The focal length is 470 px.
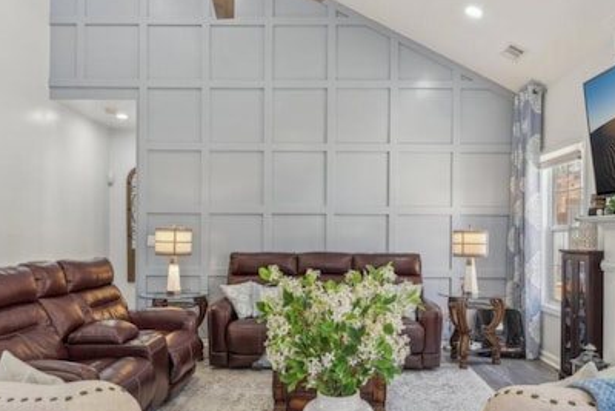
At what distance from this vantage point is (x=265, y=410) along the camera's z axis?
3119 mm

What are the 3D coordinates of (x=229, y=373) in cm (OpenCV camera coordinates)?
(-66, 144, 396)

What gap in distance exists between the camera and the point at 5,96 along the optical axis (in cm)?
461

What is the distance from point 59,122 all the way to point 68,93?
1.15 ft

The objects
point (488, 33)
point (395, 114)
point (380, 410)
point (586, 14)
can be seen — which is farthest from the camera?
point (395, 114)

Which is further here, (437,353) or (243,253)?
(243,253)

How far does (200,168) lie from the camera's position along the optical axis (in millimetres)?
5225

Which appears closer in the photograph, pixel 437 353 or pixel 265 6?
pixel 437 353

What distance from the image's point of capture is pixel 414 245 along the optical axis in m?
5.04

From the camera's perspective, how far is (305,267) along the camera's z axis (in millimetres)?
4715

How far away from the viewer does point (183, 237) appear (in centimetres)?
469

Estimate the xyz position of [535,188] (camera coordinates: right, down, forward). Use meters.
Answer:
(2.23, -0.16, 4.53)

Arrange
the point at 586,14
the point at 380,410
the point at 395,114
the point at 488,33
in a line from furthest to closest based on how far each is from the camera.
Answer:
1. the point at 395,114
2. the point at 488,33
3. the point at 586,14
4. the point at 380,410

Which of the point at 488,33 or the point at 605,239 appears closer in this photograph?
the point at 605,239

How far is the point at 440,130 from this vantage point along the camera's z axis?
512cm

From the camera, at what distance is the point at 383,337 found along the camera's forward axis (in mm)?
1233

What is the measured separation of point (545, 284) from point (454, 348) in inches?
45.3

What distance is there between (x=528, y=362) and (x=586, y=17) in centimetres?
293

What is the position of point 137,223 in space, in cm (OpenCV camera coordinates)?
(-181, 21, 513)

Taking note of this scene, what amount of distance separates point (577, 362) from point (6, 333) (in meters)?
3.64

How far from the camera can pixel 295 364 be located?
126cm

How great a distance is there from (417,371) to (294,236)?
195 centimetres

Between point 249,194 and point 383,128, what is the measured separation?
5.29ft
